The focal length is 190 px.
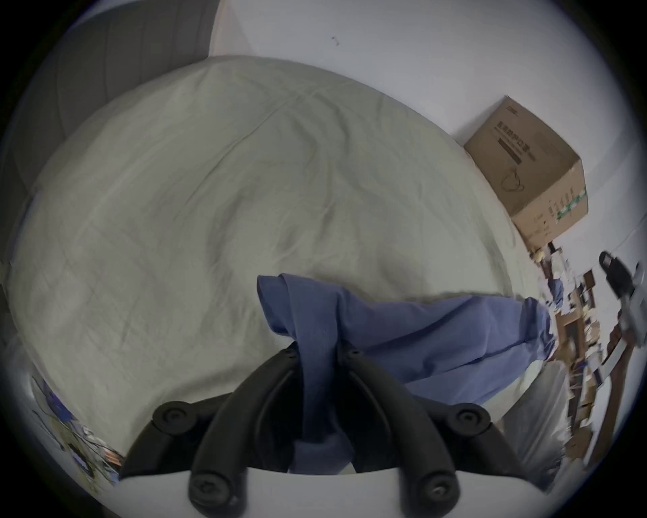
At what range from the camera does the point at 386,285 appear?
0.162 m

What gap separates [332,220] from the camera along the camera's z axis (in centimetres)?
17.4

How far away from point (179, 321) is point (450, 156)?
2.444ft

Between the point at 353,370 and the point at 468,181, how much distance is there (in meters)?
0.616

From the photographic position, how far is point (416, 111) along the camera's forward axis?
28.67 inches

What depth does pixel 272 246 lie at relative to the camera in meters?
0.142

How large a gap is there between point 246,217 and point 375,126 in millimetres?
355

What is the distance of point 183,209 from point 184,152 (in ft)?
0.289

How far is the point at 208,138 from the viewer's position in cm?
17.1

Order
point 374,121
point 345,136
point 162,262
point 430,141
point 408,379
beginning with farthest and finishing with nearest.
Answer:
1. point 430,141
2. point 374,121
3. point 345,136
4. point 408,379
5. point 162,262

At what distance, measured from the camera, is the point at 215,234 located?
13.0cm

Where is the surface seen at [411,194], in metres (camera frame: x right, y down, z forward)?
(0.126, -0.094, 0.247)

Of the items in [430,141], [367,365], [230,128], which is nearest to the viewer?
[367,365]

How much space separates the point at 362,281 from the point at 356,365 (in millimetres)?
87

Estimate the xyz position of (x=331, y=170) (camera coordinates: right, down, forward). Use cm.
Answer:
(0.9, -10.4, 20.8)

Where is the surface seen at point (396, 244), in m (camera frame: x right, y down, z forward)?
(0.075, -0.016, 0.189)

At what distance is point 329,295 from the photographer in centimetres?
12.6

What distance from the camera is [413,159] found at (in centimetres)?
31.7

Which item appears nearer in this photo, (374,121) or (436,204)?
(436,204)

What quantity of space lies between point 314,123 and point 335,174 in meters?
0.126

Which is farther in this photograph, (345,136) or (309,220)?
(345,136)

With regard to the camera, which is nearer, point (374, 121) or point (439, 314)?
point (439, 314)

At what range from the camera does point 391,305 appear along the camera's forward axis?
15.0 centimetres
